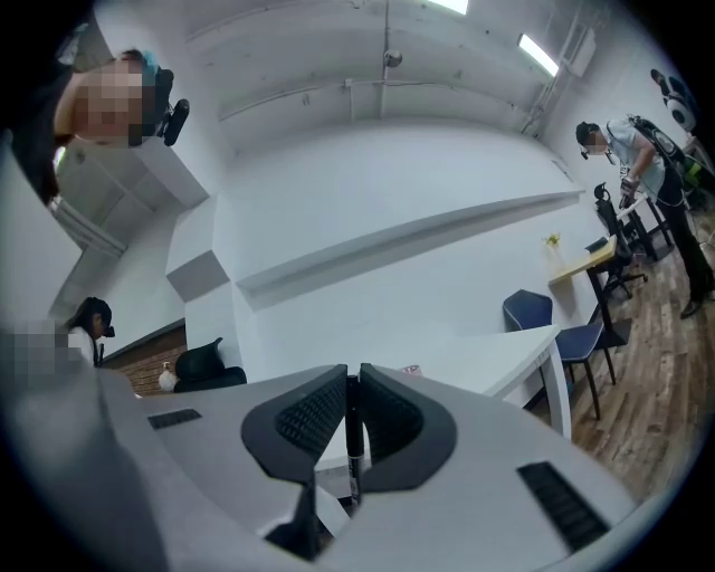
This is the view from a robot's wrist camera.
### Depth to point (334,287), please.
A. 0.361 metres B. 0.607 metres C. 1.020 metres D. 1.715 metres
C.

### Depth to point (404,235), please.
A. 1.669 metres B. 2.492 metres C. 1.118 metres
C.

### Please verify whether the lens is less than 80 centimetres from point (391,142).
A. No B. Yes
A.

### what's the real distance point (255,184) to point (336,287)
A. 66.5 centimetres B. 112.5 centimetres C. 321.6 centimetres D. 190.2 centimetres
B.

